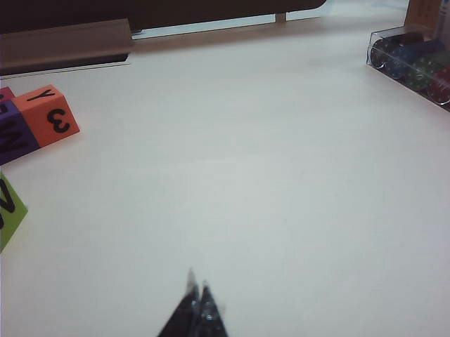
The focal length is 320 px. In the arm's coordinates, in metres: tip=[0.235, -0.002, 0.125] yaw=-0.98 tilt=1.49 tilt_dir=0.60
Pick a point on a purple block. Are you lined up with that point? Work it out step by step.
Purple block: at (17, 140)
Where the gripper would land if lowered vertically: below the picture
Error right in the picture ~ -0.248 m
Error up in the picture ~ 0.253 m
Picture right, in the arm's axes = (cos(yaw), sin(yaw)) = (cos(-0.98), sin(-0.98)) = (0.557, -0.830)
Picture up, in the arm's axes = (-sin(yaw), cos(yaw)) = (0.830, 0.557)
Move = error right * picture right + error up * picture up = -0.248 * (0.557, -0.830) + 0.253 * (0.830, 0.557) = (0.072, 0.347) m
Target = tip + move = (0.235, -0.002) + (0.072, 0.347) = (0.307, 0.345) m
Length of the move = sqrt(0.072**2 + 0.347**2) = 0.354 m
Lined up (within 0.02 m)? 0.354 >= 0.02, so no
